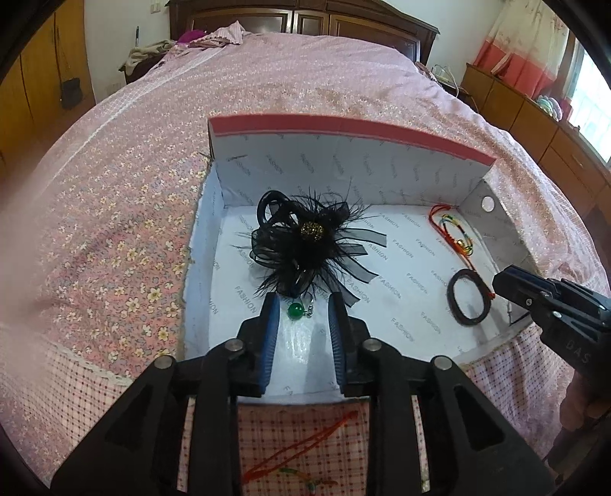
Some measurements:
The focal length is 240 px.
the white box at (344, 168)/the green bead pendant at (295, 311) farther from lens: the white box
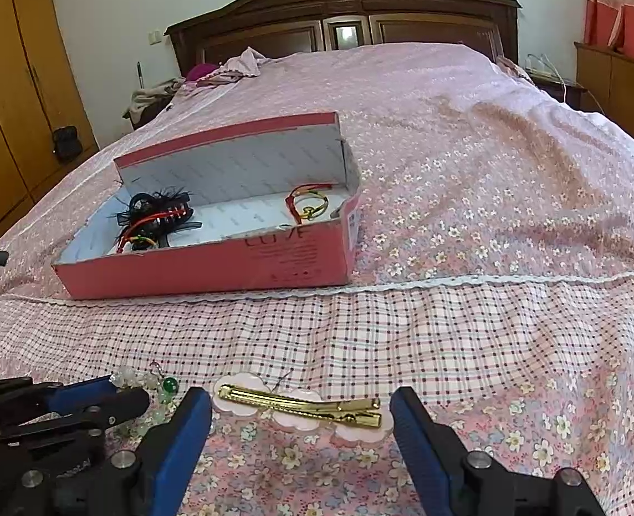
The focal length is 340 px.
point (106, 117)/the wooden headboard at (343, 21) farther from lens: point (106, 117)
